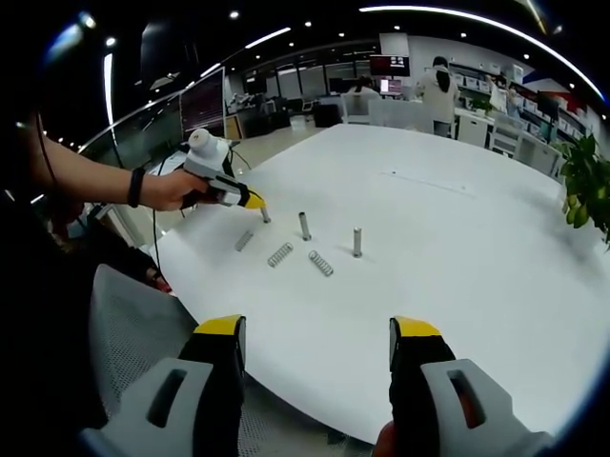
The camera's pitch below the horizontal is 40°.
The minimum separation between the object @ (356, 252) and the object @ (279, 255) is 4.4in.
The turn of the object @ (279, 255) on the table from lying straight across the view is 48°.
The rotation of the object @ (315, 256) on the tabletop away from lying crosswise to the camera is 60°.
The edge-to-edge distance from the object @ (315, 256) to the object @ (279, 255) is 1.5in.
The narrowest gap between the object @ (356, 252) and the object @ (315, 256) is 1.8in.
